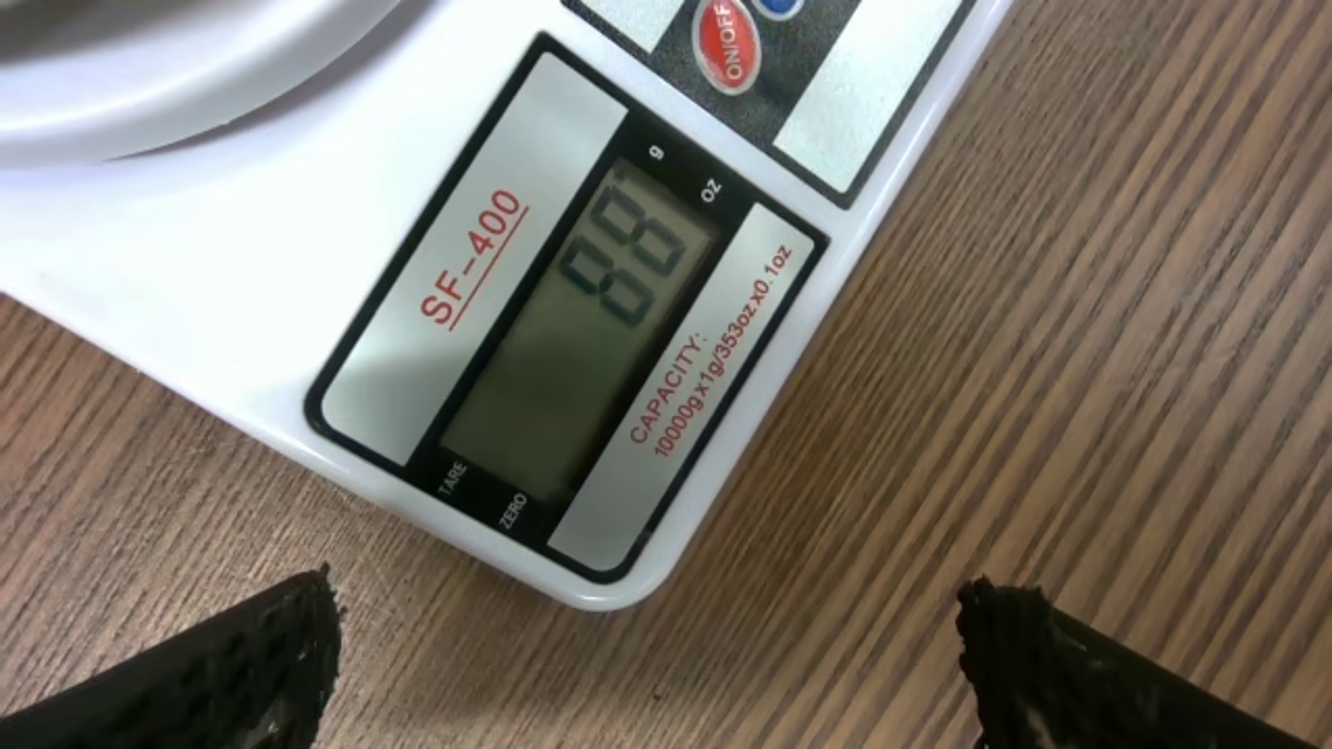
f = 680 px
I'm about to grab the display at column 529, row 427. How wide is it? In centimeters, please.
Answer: 2.1 centimeters
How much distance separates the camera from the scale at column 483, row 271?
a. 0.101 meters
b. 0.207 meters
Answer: a
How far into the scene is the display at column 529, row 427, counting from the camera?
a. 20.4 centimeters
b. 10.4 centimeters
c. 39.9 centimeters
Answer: b
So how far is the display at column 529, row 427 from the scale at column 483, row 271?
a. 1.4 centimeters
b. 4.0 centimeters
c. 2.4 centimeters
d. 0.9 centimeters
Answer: c
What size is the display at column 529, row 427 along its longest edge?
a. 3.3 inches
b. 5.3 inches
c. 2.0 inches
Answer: c
